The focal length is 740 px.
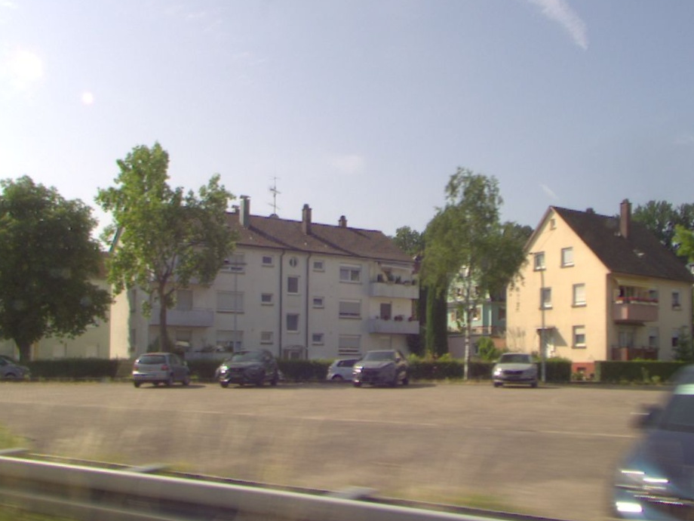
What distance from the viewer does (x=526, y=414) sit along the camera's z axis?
1868 cm

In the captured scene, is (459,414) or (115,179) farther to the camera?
(115,179)

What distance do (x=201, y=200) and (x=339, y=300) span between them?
19447 millimetres

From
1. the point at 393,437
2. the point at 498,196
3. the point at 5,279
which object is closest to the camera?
the point at 393,437

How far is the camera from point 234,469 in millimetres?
10381

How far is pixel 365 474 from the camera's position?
32.5 feet

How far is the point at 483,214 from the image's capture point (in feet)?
125

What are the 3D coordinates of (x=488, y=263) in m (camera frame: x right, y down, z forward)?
(7.33, 0.15, 38.80)

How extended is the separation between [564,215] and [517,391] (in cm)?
2859

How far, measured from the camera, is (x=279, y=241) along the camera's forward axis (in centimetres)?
5585

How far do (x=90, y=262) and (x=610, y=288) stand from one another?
36056 millimetres

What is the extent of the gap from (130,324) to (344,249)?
17275 millimetres

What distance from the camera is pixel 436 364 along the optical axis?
4623 centimetres

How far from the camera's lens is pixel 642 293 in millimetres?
51765

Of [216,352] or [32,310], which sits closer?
[32,310]

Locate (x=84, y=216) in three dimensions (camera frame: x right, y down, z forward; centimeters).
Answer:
(-1840, -291, 5201)

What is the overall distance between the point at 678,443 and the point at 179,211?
34.8 metres

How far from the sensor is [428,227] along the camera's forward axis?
120 feet

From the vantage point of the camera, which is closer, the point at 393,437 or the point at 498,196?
the point at 393,437

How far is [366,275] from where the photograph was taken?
2309 inches

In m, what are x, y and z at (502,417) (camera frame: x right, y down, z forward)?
(3.75, 3.64, 17.69)

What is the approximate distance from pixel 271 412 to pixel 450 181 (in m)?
21.9

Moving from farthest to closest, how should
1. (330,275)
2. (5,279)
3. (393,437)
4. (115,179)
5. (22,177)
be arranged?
1. (330,275)
2. (22,177)
3. (5,279)
4. (115,179)
5. (393,437)
